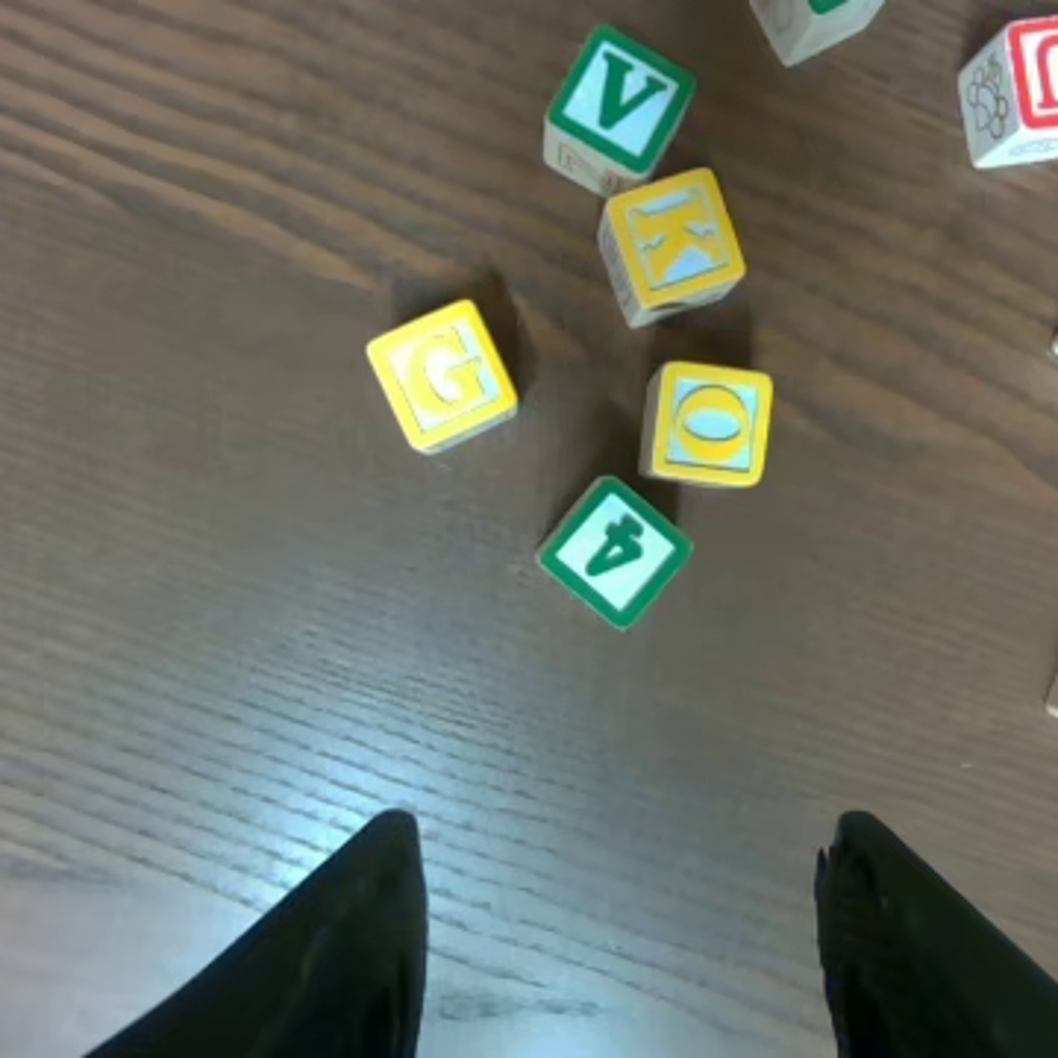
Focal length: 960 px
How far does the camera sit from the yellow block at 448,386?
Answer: 24.3 cm
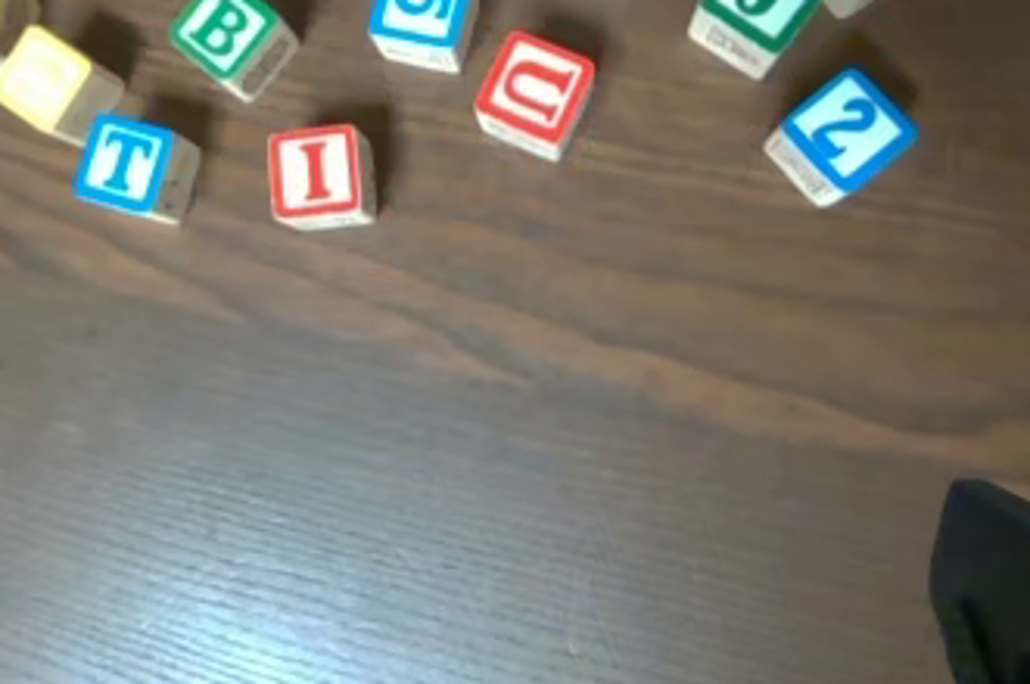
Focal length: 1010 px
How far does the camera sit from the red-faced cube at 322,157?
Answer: 33.4 cm
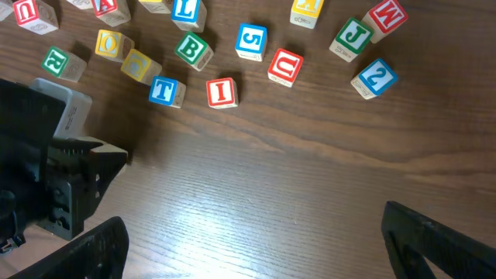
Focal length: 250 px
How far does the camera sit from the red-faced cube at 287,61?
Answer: 27.0 cm
